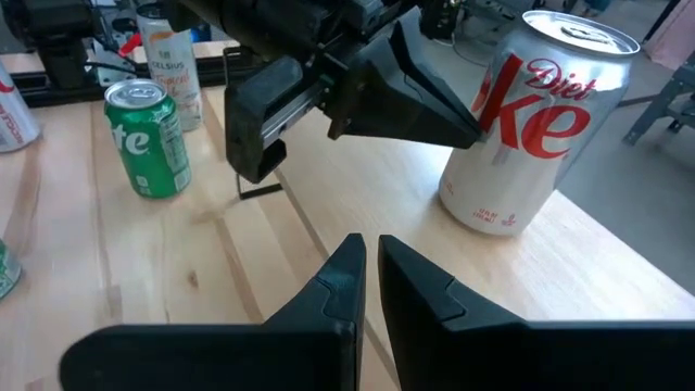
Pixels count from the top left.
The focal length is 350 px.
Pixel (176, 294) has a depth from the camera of 33 cm.
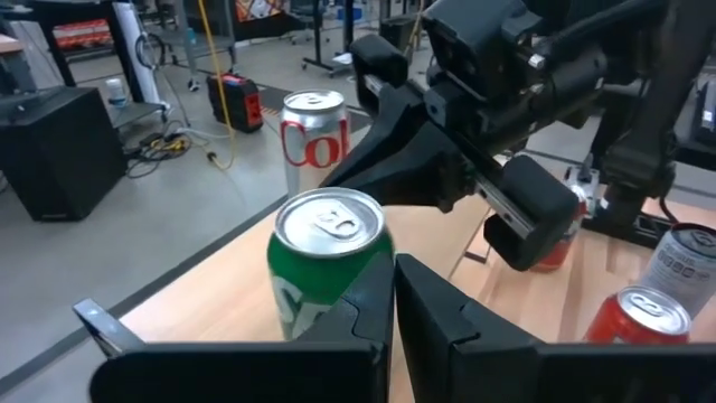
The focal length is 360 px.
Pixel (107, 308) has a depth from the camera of 149 cm.
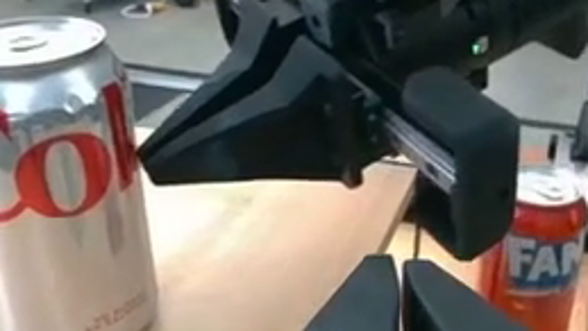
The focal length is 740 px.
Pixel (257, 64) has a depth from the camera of 29 cm.
